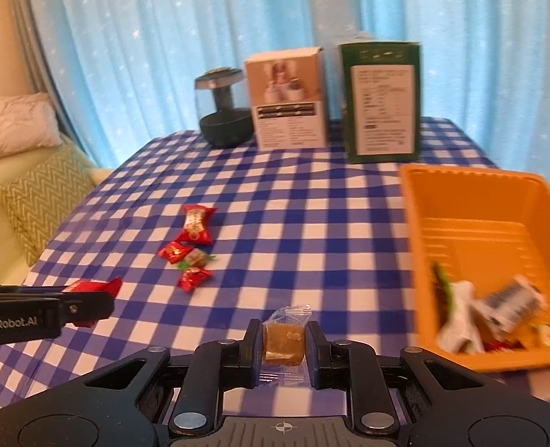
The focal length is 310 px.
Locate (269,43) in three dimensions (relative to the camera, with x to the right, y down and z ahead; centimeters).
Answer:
(-1.8, -50.5, 79.6)

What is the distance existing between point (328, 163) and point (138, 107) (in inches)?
36.49

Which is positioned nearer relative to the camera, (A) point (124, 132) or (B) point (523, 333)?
(B) point (523, 333)

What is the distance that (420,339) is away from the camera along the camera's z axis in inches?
7.36

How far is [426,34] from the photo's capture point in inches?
22.85

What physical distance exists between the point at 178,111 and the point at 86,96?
543 millimetres

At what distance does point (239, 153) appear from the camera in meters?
0.629

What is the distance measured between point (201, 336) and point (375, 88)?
1.363 ft

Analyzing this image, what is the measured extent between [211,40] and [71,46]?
752 mm

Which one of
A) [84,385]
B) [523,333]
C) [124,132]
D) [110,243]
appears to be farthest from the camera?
[124,132]

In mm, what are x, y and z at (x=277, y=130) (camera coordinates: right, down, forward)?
(4, -179, 597)

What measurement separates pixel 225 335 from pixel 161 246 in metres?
0.188

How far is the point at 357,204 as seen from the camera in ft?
1.391

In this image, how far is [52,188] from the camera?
1.057m

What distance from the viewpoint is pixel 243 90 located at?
64.1cm

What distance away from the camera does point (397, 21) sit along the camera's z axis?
24.96 inches

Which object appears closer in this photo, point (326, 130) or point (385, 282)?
point (385, 282)

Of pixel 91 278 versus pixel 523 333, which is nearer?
pixel 523 333

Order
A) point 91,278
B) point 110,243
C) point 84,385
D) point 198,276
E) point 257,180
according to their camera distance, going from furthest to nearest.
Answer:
1. point 257,180
2. point 110,243
3. point 91,278
4. point 198,276
5. point 84,385

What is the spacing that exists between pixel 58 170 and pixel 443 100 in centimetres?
137.0

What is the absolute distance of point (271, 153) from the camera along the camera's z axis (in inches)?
23.73

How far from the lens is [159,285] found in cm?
36.1

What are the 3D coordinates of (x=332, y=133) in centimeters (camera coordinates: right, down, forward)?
(11.8, -19.0, 64.4)
